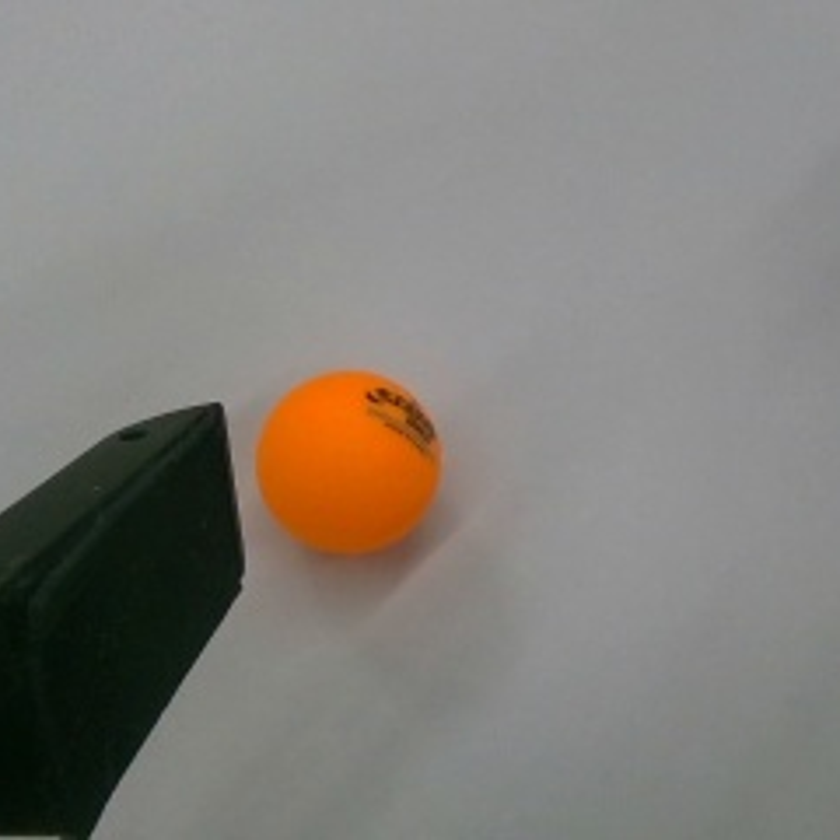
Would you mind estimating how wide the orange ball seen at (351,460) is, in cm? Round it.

4 centimeters

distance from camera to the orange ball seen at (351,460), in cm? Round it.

16 centimeters

